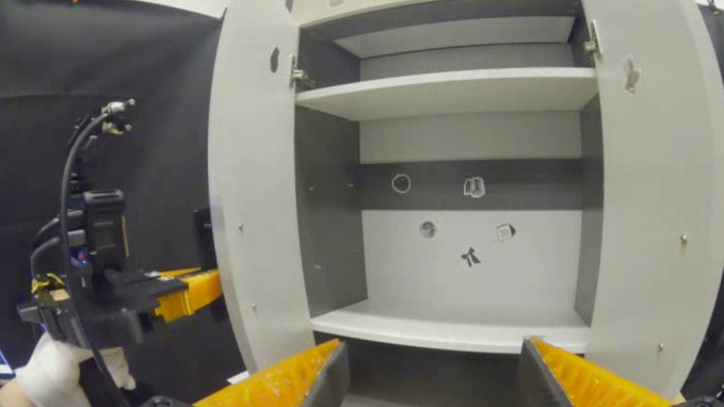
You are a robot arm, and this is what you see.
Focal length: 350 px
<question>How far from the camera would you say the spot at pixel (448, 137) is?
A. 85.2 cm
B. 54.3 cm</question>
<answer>B</answer>
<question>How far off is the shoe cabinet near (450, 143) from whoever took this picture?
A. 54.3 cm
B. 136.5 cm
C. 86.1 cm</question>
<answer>A</answer>
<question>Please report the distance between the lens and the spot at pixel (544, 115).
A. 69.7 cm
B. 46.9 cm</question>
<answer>B</answer>
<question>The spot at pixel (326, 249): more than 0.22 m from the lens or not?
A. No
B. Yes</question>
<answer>B</answer>
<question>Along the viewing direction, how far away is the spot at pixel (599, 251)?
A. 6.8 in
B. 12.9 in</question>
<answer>B</answer>
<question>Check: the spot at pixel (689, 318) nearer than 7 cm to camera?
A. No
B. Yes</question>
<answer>A</answer>
